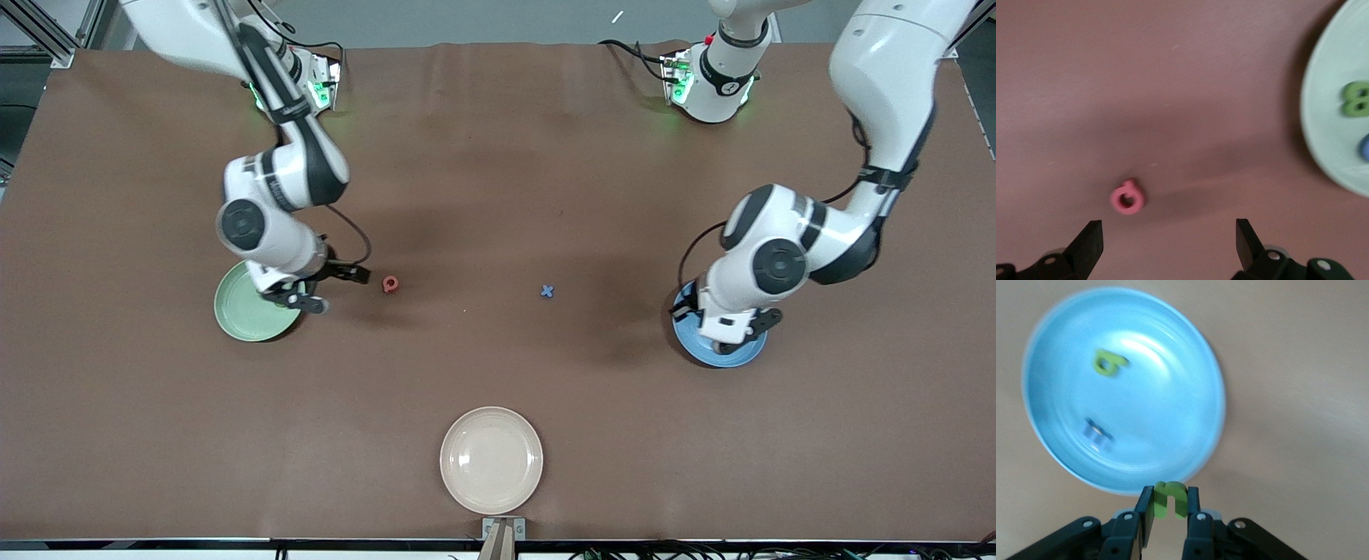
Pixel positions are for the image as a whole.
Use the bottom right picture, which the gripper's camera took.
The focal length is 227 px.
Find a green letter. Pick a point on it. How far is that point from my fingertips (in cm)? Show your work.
Where the fingertips would meet: pixel (1170, 507), depth ≈ 16.4 cm
Green letter: pixel (1111, 362), depth ≈ 22.3 cm
Ahead = object depth - fingertip depth = 22.3 - 16.4 = 5.9 cm
Right of the fingertips ≈ -6.2 cm
Down from the fingertips ≈ -12.2 cm
Distance = √(ahead² + right² + down²) = √(5.9² + (-6.2)² + (-12.2)²) = 14.9 cm
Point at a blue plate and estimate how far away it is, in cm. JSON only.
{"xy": [1171, 426], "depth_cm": 23.9}
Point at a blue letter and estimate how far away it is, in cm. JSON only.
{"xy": [1097, 433], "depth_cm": 24.9}
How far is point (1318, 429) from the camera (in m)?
0.23
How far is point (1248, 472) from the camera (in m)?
0.25
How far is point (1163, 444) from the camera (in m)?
0.24
